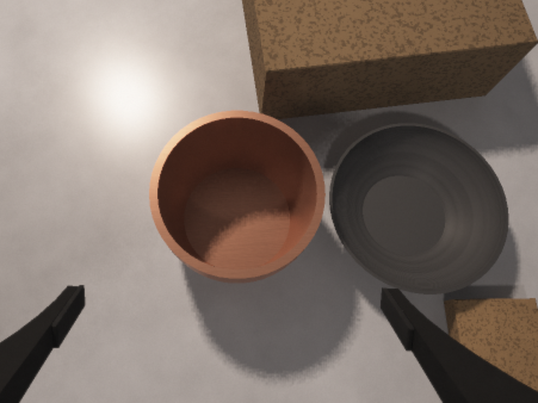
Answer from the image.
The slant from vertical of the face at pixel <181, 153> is 2°.
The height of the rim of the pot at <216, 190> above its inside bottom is 2.7in.
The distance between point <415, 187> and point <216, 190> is 5.8in.
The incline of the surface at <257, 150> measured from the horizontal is 81°.
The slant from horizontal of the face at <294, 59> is 0°.
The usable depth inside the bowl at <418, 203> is 1.1in.
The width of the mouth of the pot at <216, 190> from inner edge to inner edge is 3.7in.
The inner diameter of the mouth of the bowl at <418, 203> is 4.5in.
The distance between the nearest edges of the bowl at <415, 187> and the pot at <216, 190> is 0.4in.
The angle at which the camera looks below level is 73°.
